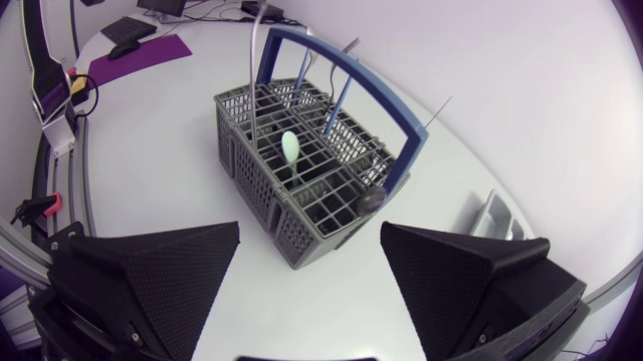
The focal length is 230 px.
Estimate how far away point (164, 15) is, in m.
0.772
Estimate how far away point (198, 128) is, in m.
0.374
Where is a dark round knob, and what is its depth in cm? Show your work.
Position in the image: (370, 198)
Edge pixels: (357, 213), (383, 188)
Apparent size = sqrt((383 - 357)**2 + (213 - 188)**2) = 36 px
Actual size ~ 3.2 cm
Depth = focal length * actual size / apparent size = 230 * 3.2 / 36 = 20.4 cm
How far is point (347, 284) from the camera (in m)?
0.271
